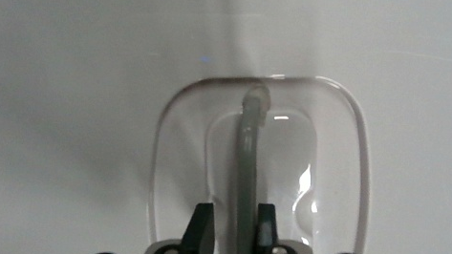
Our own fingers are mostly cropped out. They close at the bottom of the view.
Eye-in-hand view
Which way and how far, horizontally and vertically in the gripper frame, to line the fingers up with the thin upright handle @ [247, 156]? right by 0.5 centimetres; up by 3.6 centimetres
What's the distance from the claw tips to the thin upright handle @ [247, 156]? about 3.9 centimetres
